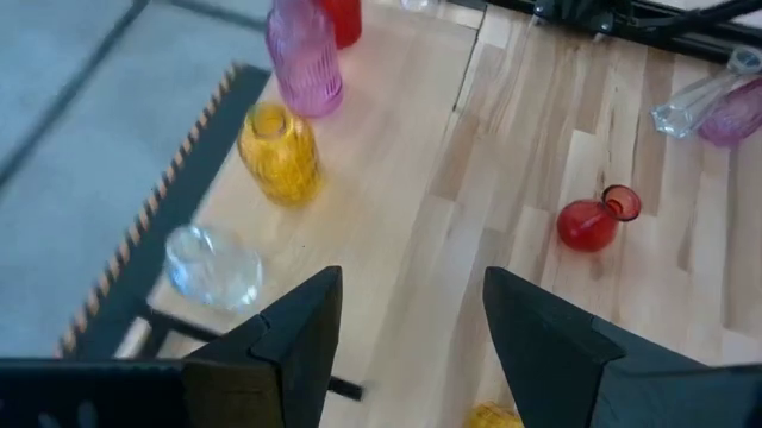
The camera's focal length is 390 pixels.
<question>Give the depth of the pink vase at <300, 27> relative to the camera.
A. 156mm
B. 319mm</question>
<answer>B. 319mm</answer>
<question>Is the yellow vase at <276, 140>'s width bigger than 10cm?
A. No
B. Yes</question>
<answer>A. No</answer>
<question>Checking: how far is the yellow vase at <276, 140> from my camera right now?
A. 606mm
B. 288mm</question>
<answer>B. 288mm</answer>
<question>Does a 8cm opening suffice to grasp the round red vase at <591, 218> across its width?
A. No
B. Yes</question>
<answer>B. Yes</answer>
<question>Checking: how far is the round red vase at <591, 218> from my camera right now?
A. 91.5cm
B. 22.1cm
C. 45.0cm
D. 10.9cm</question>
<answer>C. 45.0cm</answer>
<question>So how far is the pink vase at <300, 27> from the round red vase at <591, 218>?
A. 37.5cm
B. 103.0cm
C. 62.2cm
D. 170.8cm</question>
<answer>A. 37.5cm</answer>
